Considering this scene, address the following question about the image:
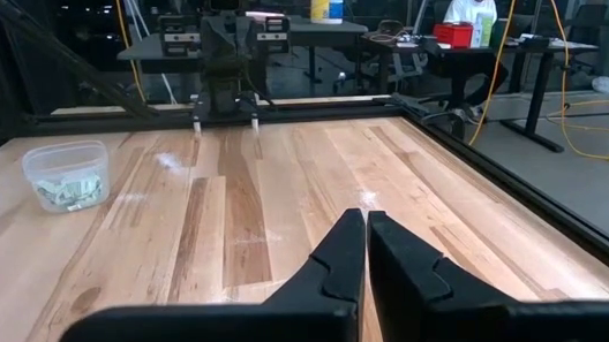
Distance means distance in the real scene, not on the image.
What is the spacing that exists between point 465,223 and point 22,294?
1.415ft

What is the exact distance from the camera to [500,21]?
2431 mm

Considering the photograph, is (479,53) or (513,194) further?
(479,53)

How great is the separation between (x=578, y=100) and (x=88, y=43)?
476.3 cm

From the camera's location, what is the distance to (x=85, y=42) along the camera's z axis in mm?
3324

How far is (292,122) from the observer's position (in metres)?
0.776

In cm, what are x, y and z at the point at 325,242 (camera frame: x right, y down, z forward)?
(0.5, 1.5, 8.1)

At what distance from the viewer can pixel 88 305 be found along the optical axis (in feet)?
1.055

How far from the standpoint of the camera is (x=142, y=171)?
1.836ft

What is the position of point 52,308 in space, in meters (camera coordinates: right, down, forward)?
(-0.203, 0.111, 0.320)

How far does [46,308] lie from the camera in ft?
1.052

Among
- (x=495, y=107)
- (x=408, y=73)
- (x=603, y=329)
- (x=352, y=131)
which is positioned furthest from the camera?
(x=495, y=107)

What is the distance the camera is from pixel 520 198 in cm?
45.7

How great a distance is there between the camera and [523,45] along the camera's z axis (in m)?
2.551

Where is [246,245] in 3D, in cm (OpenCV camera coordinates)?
(-5.8, 7.7, 39.1)

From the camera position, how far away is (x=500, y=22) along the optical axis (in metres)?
2.431

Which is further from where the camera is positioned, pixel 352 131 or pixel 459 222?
pixel 352 131

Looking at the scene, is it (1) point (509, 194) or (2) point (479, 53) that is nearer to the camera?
(1) point (509, 194)

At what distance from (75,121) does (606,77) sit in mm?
4874

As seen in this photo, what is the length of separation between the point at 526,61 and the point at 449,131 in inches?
127.04

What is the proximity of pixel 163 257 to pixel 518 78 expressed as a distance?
11.806ft

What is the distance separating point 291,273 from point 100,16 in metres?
3.668

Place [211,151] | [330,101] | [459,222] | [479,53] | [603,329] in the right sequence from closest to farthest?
[603,329], [459,222], [211,151], [330,101], [479,53]
